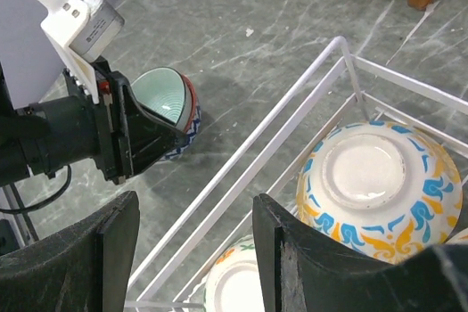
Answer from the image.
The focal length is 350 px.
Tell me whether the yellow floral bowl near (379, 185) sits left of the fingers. nope
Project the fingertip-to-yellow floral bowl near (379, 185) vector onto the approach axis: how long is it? The yellow floral bowl near (379, 185) is 0.050 m ahead.
